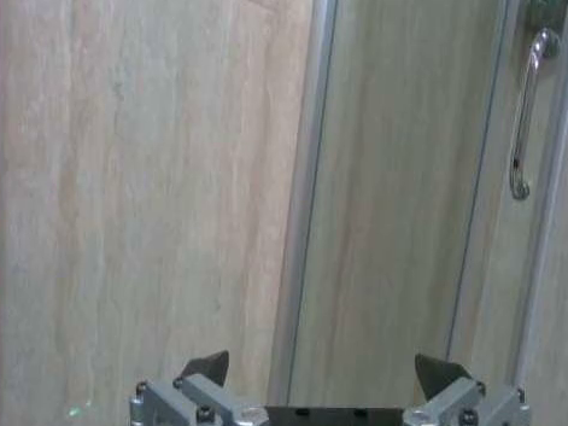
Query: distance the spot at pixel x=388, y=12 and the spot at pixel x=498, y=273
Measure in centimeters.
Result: 38.2 centimetres.
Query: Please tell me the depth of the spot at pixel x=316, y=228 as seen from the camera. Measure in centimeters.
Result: 80.8 centimetres.
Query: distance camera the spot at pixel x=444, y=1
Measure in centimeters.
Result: 59.6 centimetres.
